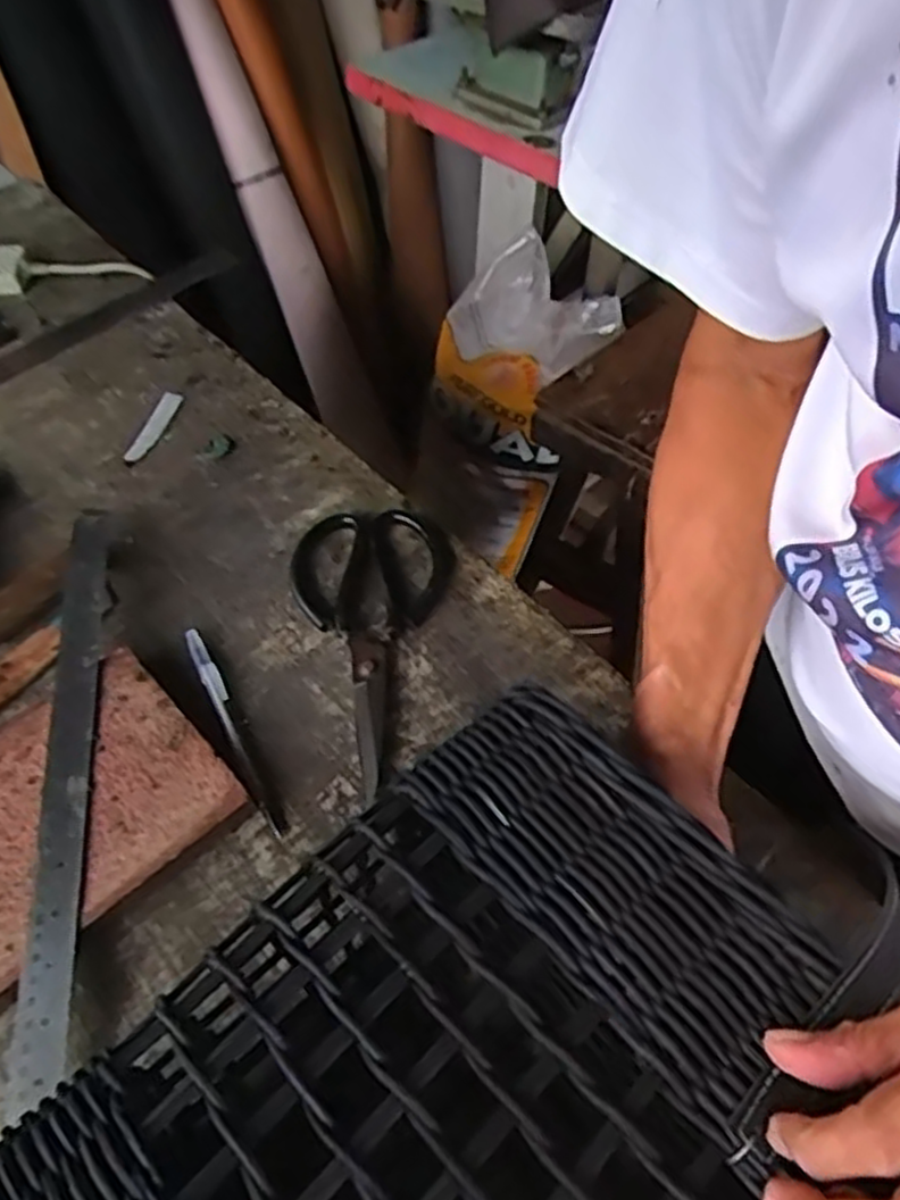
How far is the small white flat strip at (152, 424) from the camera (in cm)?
66.7
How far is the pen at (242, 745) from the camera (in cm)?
50.7
